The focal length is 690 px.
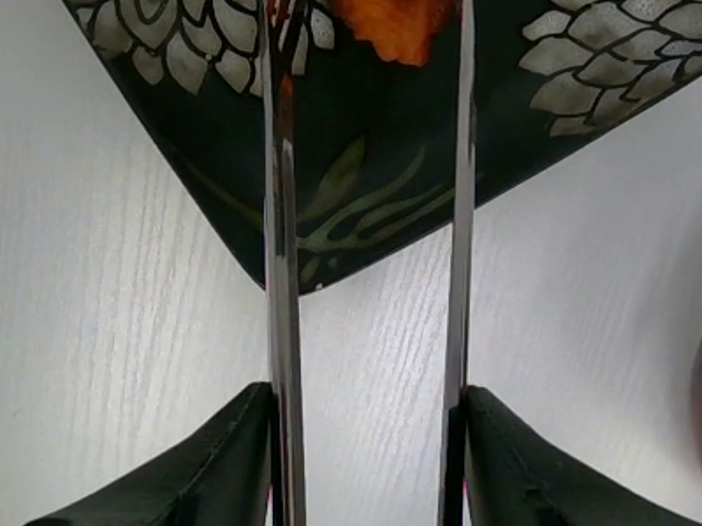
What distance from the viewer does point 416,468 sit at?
0.904 ft

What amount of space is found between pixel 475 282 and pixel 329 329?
0.192 ft

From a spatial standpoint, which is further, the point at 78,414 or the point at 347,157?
the point at 78,414

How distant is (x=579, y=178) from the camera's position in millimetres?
253

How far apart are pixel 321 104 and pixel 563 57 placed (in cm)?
8.4

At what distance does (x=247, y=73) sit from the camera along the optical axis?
235mm

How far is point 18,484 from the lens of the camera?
272 millimetres

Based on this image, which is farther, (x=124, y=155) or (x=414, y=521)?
(x=414, y=521)

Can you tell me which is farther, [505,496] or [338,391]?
[338,391]

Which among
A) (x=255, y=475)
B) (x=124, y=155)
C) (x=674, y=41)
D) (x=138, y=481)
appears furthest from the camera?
(x=124, y=155)

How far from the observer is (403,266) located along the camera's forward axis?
0.258 m

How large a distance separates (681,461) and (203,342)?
0.205 metres

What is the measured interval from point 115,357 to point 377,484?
0.115 metres

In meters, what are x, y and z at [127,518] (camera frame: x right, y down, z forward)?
(-0.026, 0.029, 0.078)

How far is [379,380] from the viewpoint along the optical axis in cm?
26.7

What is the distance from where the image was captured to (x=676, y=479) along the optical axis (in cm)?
28.1

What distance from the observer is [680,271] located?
0.262 m

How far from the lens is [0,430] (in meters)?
0.266

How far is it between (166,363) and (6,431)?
0.069 metres

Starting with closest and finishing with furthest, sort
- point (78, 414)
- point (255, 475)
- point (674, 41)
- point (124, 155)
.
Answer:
point (255, 475) < point (674, 41) < point (124, 155) < point (78, 414)

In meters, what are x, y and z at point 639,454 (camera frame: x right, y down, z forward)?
(0.122, 0.081, 0.278)

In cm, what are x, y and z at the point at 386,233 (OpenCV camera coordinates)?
(1.2, -1.0, 23.4)

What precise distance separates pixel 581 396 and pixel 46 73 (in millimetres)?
231
